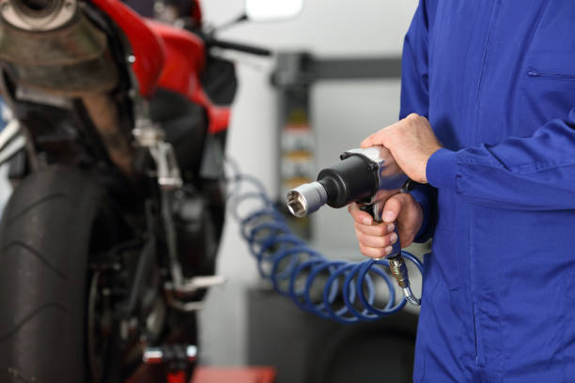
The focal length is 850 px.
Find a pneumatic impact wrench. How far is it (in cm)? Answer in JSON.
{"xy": [361, 190], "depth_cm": 151.9}
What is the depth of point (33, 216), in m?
2.025
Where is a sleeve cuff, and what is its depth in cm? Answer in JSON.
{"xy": [442, 169], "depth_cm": 150.1}
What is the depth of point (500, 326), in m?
1.513
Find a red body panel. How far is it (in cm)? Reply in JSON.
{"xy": [188, 71], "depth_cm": 274.3}
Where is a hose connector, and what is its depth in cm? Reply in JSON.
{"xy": [402, 278], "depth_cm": 171.1}
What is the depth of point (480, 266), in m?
1.532
